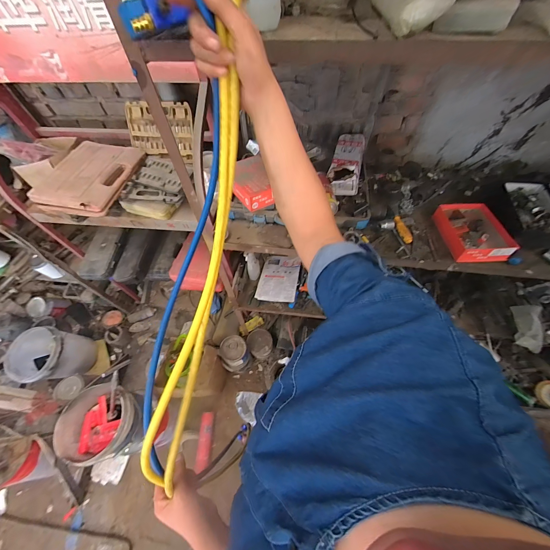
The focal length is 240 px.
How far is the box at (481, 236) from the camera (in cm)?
76.4
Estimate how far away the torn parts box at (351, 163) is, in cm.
85.7
